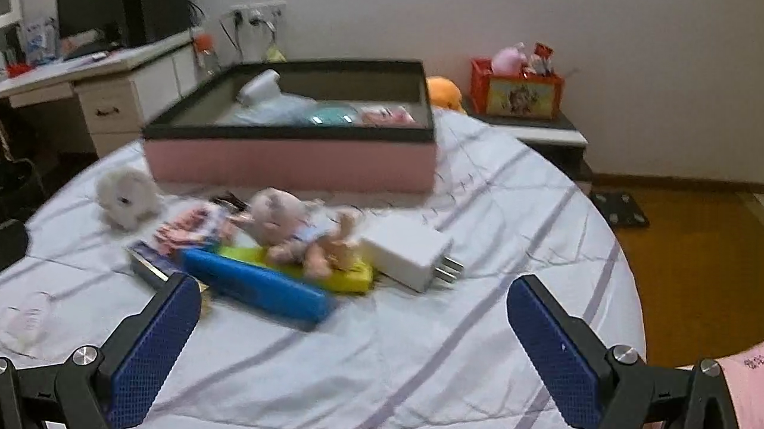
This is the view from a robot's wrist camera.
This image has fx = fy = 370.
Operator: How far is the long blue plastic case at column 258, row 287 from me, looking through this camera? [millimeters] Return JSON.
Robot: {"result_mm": 202}
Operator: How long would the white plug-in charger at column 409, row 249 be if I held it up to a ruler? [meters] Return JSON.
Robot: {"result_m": 0.067}
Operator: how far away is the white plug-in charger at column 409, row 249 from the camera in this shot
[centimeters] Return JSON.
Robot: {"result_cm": 21.4}
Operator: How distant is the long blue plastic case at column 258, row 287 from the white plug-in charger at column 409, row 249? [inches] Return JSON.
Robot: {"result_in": 3.6}
